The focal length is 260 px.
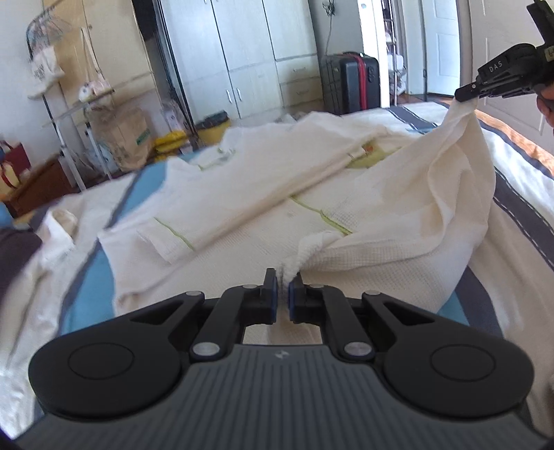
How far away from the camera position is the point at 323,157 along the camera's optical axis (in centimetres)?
38.7

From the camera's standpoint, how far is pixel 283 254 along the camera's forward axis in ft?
0.889

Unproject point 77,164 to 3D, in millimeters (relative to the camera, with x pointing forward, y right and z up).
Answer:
(1373, -1428, 363)

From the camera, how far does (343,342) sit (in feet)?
0.205

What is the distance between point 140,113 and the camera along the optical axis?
1392 millimetres

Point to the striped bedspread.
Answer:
[519, 187]

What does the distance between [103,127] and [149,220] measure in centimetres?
143.3

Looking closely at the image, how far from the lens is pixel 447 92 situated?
84.63 inches

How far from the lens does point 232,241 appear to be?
303 millimetres

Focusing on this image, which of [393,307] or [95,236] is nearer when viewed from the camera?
[393,307]

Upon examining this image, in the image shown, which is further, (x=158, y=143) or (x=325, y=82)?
(x=158, y=143)

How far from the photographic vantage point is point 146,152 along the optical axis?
1.439 meters

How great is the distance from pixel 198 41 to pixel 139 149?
820 millimetres

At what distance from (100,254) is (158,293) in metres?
0.200

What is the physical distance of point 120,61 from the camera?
4.369ft

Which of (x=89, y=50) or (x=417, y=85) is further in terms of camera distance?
(x=417, y=85)

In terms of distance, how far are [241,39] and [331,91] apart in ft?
2.599

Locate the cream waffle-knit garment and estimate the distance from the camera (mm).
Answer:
(249, 208), 329 mm

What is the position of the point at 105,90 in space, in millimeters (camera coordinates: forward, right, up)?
(1013, -930, 666)
